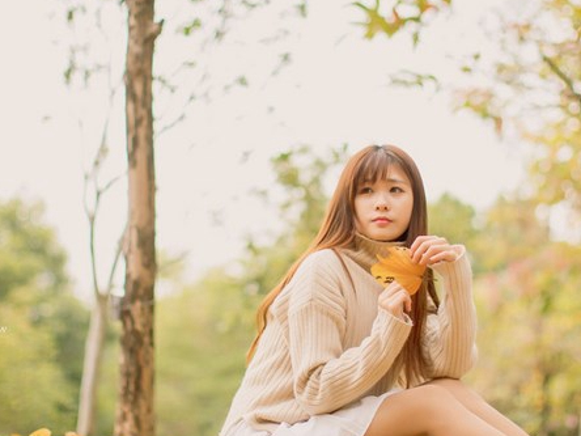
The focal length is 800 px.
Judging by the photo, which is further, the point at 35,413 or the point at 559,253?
the point at 35,413

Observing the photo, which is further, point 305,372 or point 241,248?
point 241,248

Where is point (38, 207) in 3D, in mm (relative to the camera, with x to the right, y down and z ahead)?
(-9315, -386, 29888)

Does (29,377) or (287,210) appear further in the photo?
(29,377)

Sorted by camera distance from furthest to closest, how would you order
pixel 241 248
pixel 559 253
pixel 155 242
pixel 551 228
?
pixel 551 228
pixel 559 253
pixel 241 248
pixel 155 242

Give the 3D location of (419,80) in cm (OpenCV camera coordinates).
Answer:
(62, -67, 384)

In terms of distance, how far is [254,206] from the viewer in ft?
30.9

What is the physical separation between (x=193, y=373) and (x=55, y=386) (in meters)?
5.05

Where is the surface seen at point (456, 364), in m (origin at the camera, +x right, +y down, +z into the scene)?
(0.55, 0.49, 2.65)

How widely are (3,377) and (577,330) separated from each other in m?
13.7

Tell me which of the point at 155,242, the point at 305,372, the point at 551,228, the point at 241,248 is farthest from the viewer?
the point at 551,228

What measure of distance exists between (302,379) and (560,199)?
30.2 feet

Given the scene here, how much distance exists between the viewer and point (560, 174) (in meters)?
10.5

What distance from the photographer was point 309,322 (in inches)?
96.0

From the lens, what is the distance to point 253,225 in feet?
31.6

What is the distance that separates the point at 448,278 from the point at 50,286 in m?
27.8

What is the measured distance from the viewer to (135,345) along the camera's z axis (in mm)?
4080

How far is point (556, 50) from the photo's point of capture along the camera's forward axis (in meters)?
7.63

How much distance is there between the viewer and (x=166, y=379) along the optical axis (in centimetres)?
2730

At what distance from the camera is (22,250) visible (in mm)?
28596

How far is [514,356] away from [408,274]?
48.5ft

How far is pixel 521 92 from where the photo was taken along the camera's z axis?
24.8ft

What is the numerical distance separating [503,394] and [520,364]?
99cm
